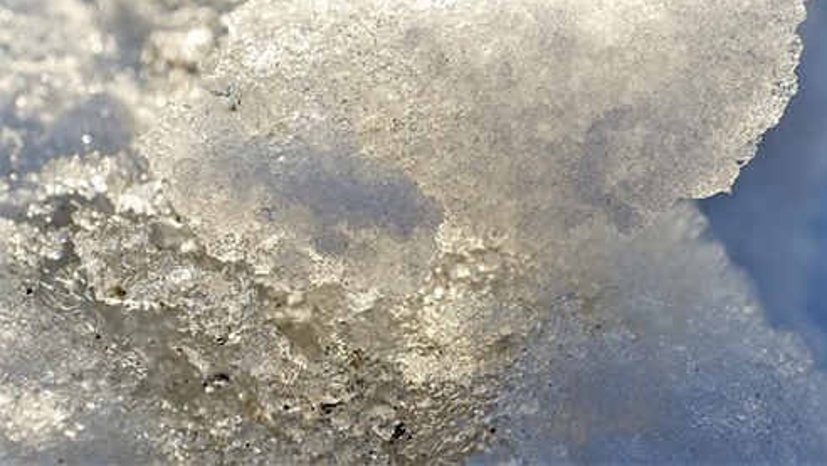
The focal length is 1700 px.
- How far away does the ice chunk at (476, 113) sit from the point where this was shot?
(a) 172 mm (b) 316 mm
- b
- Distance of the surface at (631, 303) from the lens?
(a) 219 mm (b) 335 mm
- b
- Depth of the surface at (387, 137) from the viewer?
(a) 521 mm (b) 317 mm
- b
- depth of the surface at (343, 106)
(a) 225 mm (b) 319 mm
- b
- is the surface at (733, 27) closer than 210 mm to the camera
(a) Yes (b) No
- b
